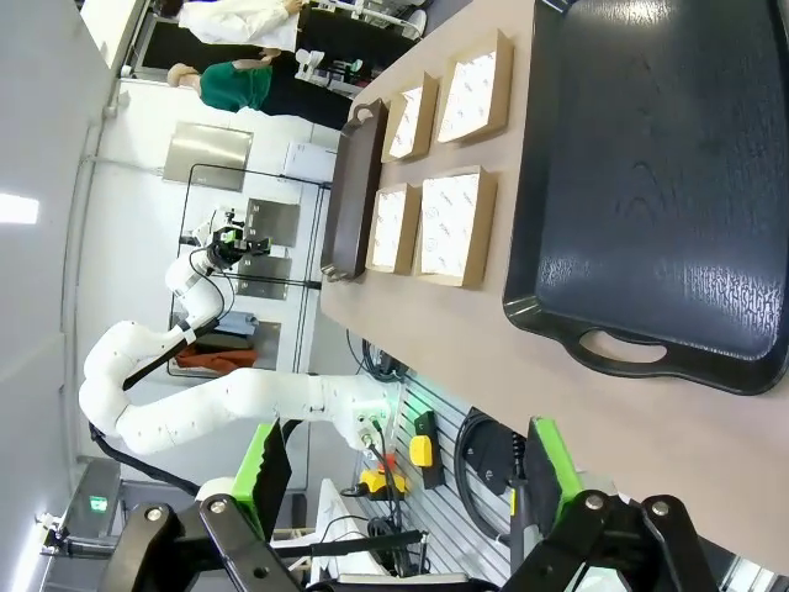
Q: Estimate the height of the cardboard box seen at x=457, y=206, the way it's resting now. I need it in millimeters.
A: About 25 mm.
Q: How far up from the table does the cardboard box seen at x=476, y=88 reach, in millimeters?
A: About 23 mm.
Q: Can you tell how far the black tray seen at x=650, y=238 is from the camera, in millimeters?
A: About 308 mm.
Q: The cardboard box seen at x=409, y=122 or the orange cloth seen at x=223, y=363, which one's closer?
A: The cardboard box.
